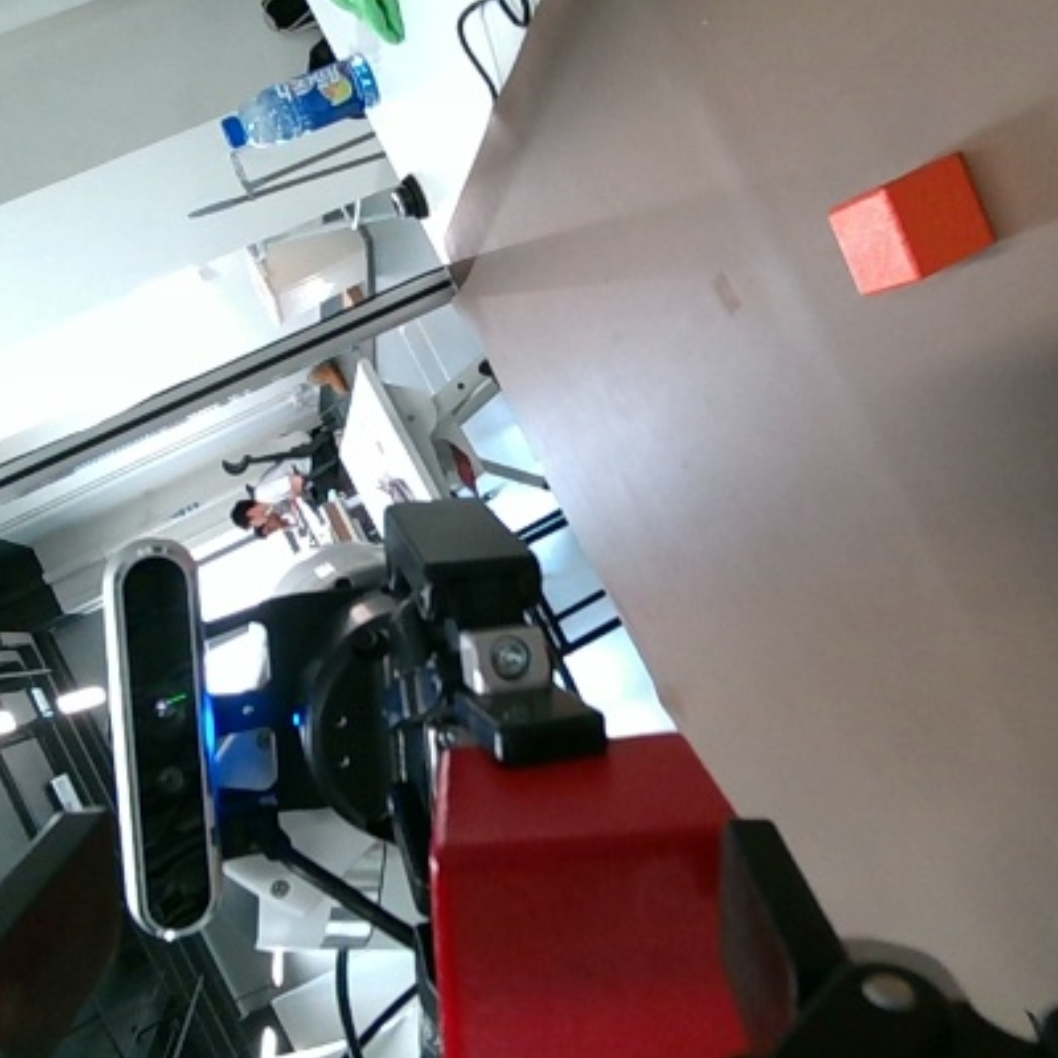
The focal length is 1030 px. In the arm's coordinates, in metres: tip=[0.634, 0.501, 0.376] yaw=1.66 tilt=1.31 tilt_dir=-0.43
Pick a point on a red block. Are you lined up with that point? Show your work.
Red block: pixel (916, 226)
Spot straight below the gripper: right of the picture
Gap right in the picture ≈ -0.161 m
Gap up in the picture ≈ -0.214 m
Picture right, in the arm's axes = (cos(yaw), sin(yaw)) = (cos(1.66), sin(1.66)) = (-0.089, 0.996)
Picture up, in the arm's axes = (-sin(yaw), cos(yaw)) = (-0.996, -0.089)
Move = gap right × picture right + gap up × picture up = -0.161 × (-0.089, 0.996) + (-0.214) × (-0.996, -0.089) = (0.227, -0.141) m
Goal = tip + move = (0.634, 0.501) + (0.227, -0.141) = (0.861, 0.360) m
Length of the move = √(0.227² + (-0.141)²) = 0.267 m
Lined up (within 0.02 m)? 0.267 ≥ 0.02, so no
